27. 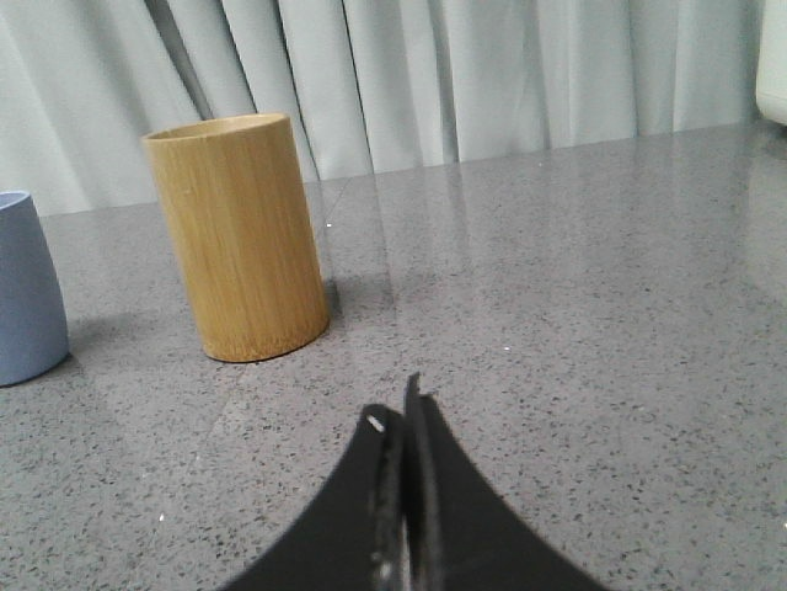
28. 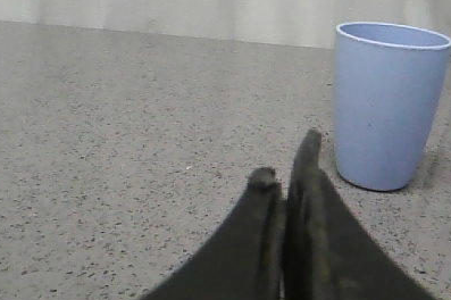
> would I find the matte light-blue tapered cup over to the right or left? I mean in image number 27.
left
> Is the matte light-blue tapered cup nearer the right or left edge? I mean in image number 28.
right
